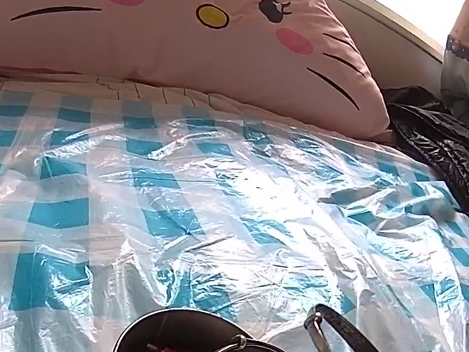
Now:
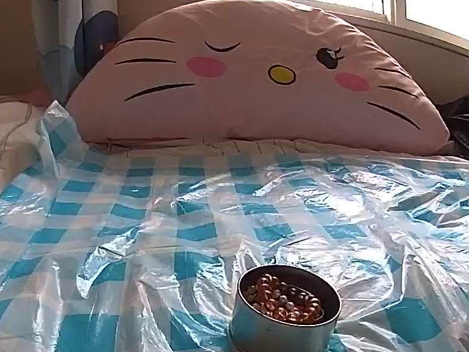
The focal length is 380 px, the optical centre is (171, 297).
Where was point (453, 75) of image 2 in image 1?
[401, 62]
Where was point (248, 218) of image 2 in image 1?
[137, 194]
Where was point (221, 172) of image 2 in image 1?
[112, 120]
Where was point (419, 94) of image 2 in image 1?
[365, 72]
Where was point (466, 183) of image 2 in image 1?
[407, 183]
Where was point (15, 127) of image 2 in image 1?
out of view
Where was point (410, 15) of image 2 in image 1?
out of view
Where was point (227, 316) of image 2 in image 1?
out of view
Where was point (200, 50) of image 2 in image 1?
out of view
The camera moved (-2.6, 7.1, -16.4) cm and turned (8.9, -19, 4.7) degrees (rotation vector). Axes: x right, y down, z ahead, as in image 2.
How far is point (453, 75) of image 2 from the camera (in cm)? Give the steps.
Match in image 1: (401, 62)
Lens distortion: too large to triangulate
Estimated depth: about 91.8 cm
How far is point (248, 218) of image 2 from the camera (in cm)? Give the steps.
Match in image 1: (137, 194)
Lens distortion: small
Corrected for the turn = (137, 194) rotated by (-8.9, 19, -4.7) degrees = (258, 252)
Parallax in y = 252 - 218 = 34 px
Pixels from centre = 252 - 297 = -45 px
Depth = (focal length * move down - pixels from centre * move ahead) / parallax = (380 * 7.1 - (-45) * (-16.4)) / 34 = (2698 - 738) / 34 = 1960 / 34 = 57.6 cm
